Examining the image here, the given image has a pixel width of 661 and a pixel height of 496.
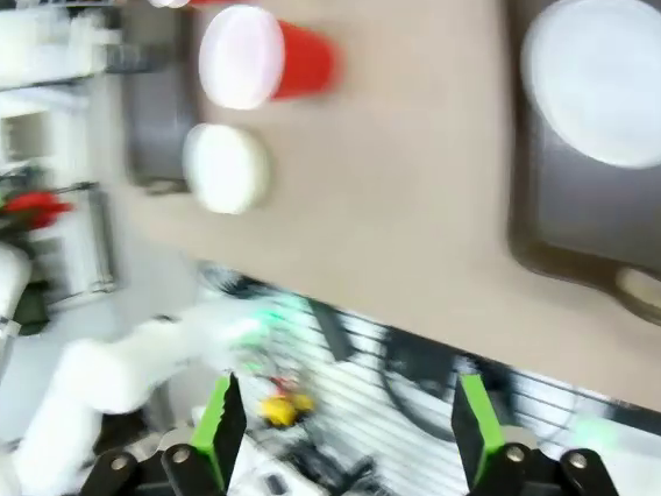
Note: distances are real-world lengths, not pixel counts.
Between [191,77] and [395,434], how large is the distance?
672mm

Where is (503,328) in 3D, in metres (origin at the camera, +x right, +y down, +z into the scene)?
(0.161, 0.074, 0.366)

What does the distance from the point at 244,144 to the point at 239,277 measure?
1.315 feet

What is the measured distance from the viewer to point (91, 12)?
7.591ft

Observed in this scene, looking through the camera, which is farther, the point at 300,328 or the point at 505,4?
the point at 300,328

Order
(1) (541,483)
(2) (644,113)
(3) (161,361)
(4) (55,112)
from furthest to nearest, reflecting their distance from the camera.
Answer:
1. (4) (55,112)
2. (3) (161,361)
3. (2) (644,113)
4. (1) (541,483)

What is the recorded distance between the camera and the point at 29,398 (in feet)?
10.331

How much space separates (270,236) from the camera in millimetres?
562

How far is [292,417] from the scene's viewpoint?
797 mm

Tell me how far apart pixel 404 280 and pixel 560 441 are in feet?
1.090

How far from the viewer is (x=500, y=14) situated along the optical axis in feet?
0.896

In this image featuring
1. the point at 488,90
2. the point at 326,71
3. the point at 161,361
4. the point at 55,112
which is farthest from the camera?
the point at 55,112

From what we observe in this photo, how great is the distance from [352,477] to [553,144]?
583 millimetres

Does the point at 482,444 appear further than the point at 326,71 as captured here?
No

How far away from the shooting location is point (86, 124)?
329.0 cm

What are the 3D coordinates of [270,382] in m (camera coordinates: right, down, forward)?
(-0.126, 0.278, 0.842)

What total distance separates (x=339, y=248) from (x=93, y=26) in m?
2.963

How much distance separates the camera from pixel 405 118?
384 millimetres

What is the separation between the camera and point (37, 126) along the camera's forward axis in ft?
9.881

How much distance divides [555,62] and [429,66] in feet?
0.381

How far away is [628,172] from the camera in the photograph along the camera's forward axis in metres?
0.262

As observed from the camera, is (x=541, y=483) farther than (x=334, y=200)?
No

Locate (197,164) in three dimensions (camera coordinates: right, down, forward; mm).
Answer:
(-169, -107, 514)
